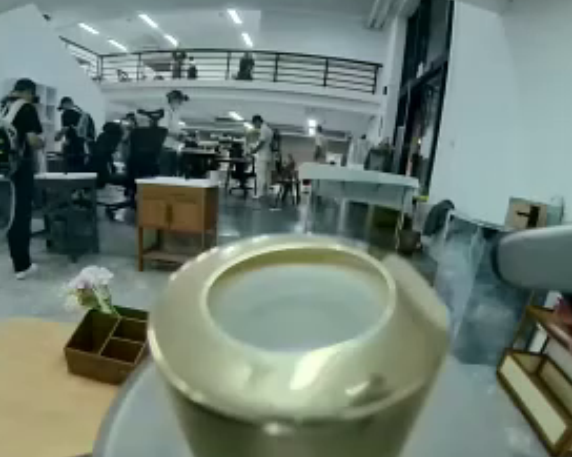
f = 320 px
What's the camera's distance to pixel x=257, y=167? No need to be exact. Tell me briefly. 5.1 m from the camera.
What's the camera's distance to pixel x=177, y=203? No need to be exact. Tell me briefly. 2.3 m from the camera.
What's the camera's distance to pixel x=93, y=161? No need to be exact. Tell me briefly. 3.1 m from the camera.
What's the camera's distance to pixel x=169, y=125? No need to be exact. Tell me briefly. 3.6 m from the camera.
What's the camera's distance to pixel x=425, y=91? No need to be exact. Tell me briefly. 4.5 m from the camera.
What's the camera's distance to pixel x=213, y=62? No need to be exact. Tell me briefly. 5.4 m from the camera.
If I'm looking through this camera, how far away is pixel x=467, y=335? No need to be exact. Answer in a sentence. The depth is 1.5 m.
